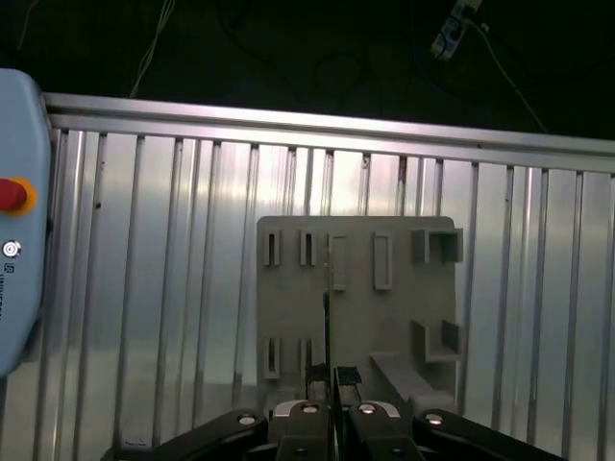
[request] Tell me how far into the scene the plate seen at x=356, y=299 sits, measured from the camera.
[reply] 39.2 cm
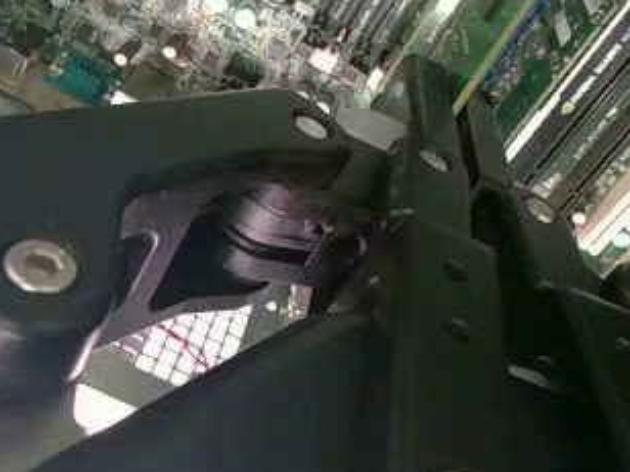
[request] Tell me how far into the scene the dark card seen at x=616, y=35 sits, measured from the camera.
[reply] 23.5 cm
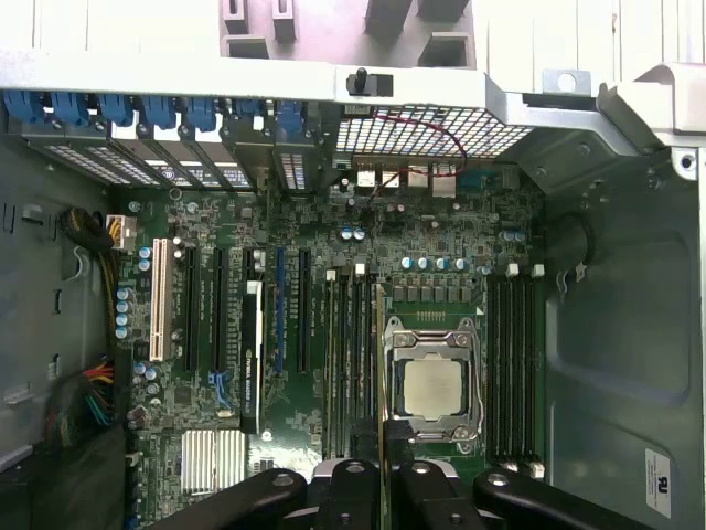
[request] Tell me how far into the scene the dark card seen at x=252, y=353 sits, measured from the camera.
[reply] 25.2 cm
